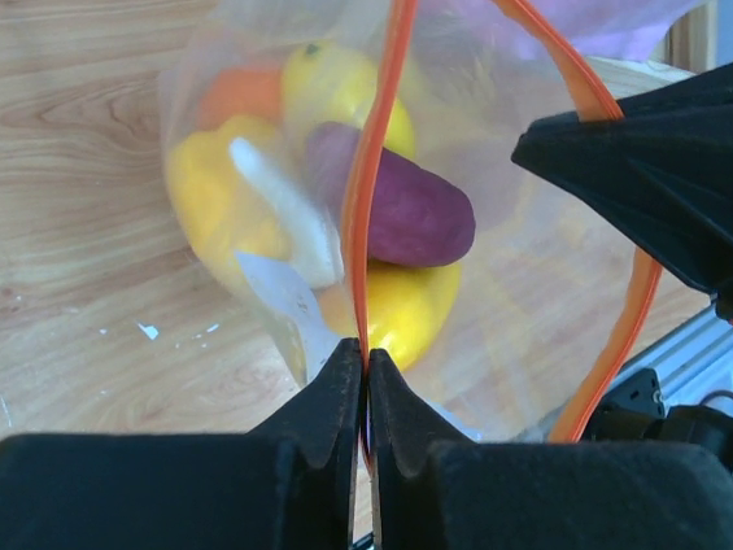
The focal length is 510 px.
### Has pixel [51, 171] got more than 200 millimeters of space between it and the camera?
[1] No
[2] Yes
2

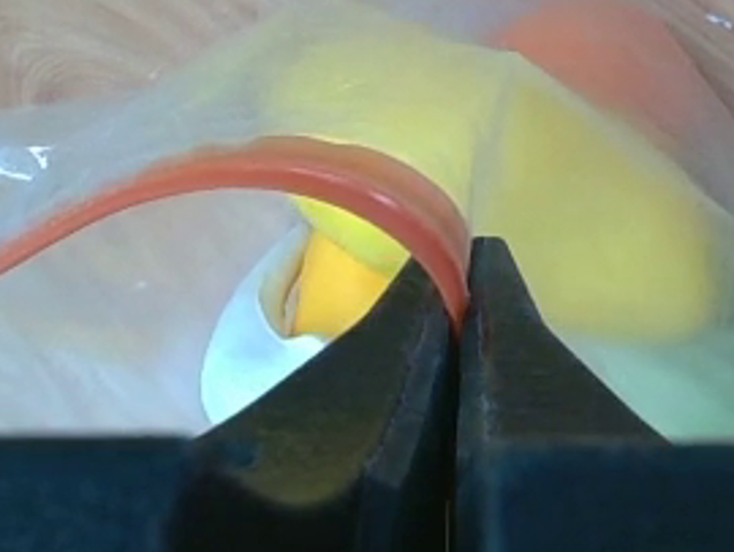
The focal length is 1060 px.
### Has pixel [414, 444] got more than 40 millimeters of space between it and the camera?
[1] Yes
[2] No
1

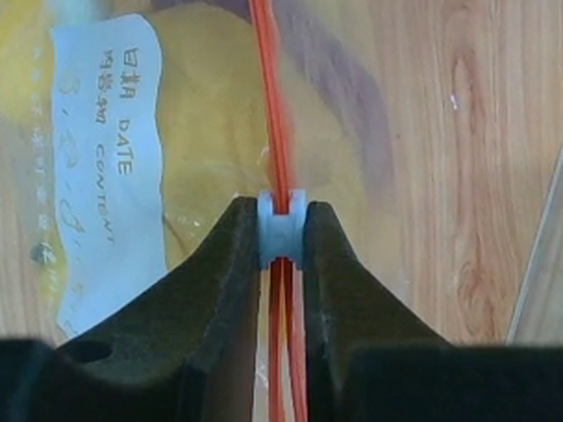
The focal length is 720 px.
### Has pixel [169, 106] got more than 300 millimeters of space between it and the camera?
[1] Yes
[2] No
2

